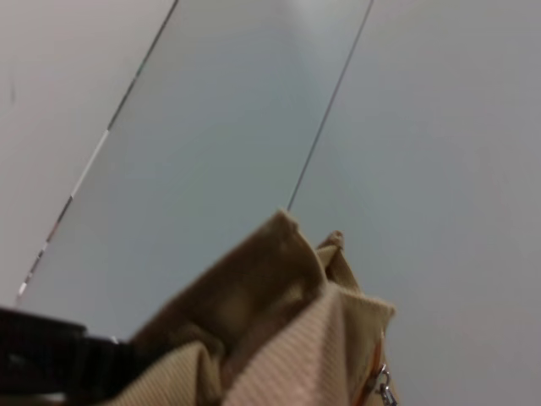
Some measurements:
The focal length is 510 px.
- Quick sanity check: the spot at pixel (439, 205) more than 1000 mm out from the camera?
- No.
- From the camera, how far is the spot at pixel (414, 220)? I need it in millimetres.
- The depth at the spot at pixel (414, 220) is 575 mm.
- Depth of the spot at pixel (30, 194) from the viewer? I need it in millimetres.
- The photo places the spot at pixel (30, 194) at a depth of 800 mm.
- Between the spot at pixel (457, 255) and the spot at pixel (92, 249), how much farther out is the latter? I need it in millimetres.
- The camera's distance to the spot at pixel (92, 249) is greater than its distance to the spot at pixel (457, 255) by 245 mm.
- Camera-wise, the spot at pixel (157, 119) or the spot at pixel (310, 183), which is closer?
- Of the spot at pixel (157, 119) and the spot at pixel (310, 183), nearest the camera position is the spot at pixel (310, 183).
